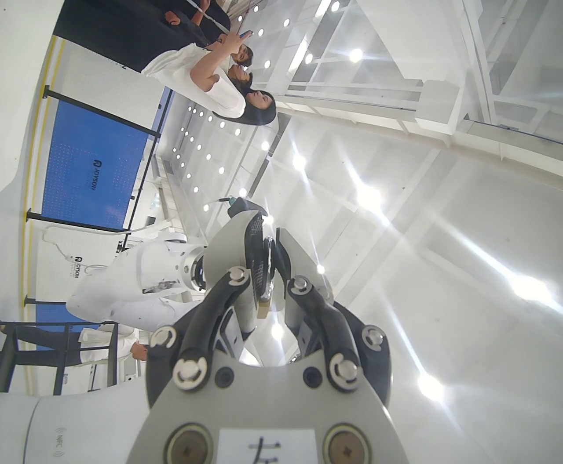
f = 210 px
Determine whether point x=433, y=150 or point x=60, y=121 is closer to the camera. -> Point x=60, y=121.
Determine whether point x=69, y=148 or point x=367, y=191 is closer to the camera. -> Point x=69, y=148.
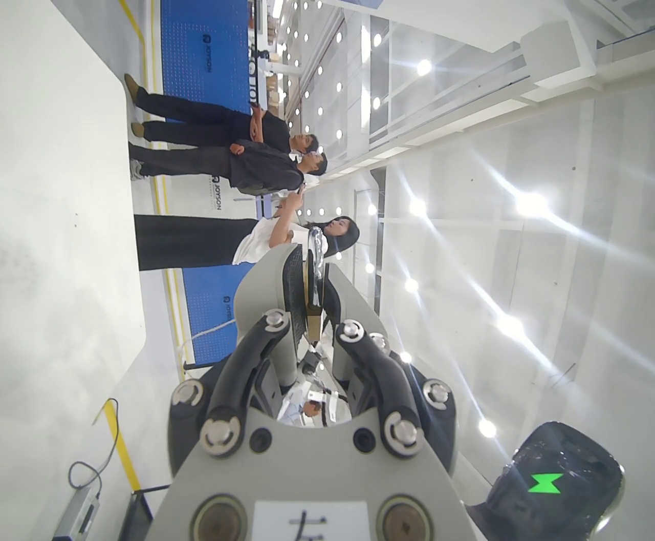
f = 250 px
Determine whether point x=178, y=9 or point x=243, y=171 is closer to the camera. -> Point x=243, y=171.
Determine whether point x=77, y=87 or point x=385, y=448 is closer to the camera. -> Point x=385, y=448.
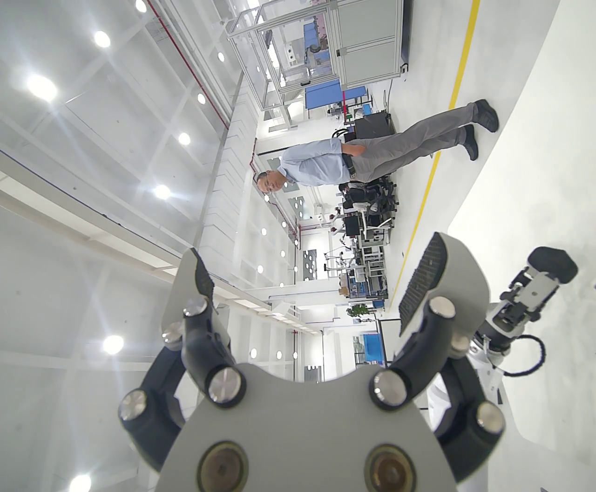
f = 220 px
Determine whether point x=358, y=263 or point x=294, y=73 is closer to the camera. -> Point x=294, y=73.
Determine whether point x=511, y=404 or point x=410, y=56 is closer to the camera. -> Point x=511, y=404.
